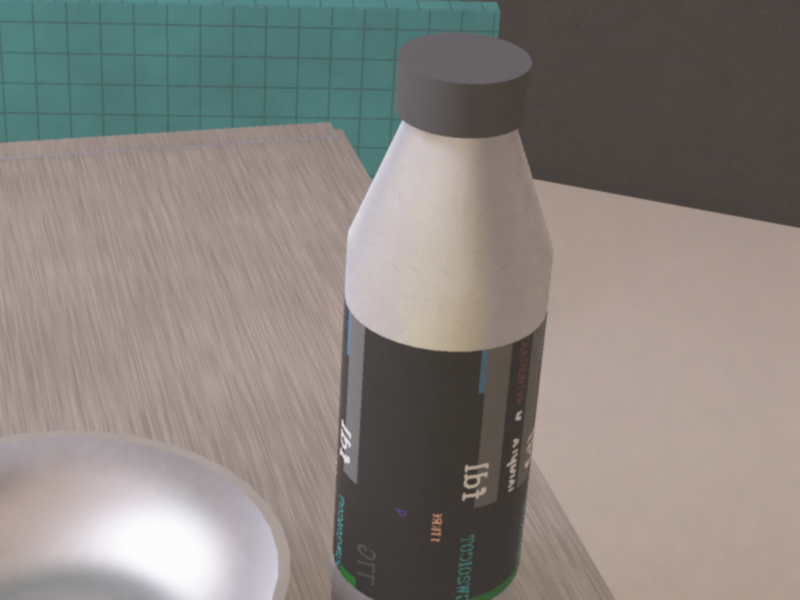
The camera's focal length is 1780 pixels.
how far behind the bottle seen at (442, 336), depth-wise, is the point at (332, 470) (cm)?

about 11.7cm

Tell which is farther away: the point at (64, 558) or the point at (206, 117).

the point at (206, 117)

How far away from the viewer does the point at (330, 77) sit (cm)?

about 130.3cm

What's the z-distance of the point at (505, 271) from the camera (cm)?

about 40.3cm

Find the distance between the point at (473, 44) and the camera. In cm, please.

about 40.6cm

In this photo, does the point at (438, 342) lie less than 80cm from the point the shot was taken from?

yes

